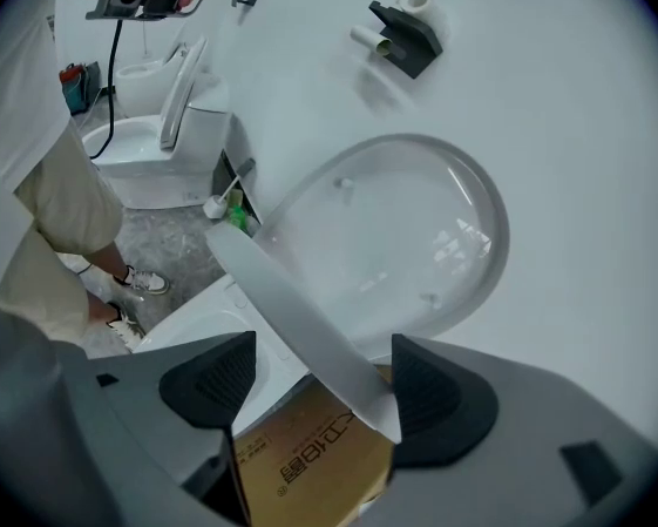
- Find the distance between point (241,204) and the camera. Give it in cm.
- Approx. 99.7 cm.
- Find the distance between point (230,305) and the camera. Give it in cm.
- Approx. 44.0 cm.
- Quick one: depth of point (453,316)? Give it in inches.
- Approx. 10.7 in.
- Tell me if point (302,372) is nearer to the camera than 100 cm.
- Yes.
